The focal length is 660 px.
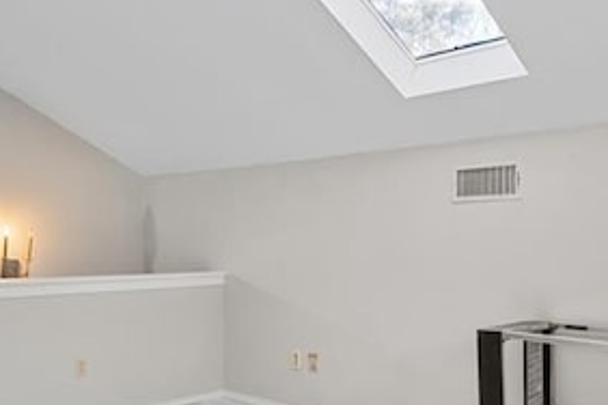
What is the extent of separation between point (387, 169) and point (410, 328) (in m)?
0.95

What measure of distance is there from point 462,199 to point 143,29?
6.57 ft

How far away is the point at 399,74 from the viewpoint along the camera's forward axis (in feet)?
11.7

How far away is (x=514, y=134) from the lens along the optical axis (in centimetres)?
361

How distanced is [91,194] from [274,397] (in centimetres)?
223

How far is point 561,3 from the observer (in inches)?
111

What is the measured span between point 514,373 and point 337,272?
123 centimetres

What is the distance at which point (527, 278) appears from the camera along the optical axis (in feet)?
11.6

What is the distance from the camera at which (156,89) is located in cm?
427

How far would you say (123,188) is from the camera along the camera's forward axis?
18.0 feet

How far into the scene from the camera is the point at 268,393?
459cm

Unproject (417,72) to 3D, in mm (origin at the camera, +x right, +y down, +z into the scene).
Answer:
(555, -656, 3608)

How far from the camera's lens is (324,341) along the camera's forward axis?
14.1ft

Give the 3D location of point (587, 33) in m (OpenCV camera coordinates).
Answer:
(1.10, -0.65, 2.91)

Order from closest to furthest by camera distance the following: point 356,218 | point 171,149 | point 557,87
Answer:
1. point 557,87
2. point 356,218
3. point 171,149

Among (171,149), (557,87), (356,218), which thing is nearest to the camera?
(557,87)

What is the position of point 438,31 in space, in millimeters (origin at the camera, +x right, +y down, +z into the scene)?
(636, -829, 3497)

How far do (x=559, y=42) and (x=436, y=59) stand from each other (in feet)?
2.22

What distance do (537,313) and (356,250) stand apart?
112 cm

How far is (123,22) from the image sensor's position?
3.71 m

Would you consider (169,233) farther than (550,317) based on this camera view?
Yes

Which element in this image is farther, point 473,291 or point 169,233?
point 169,233
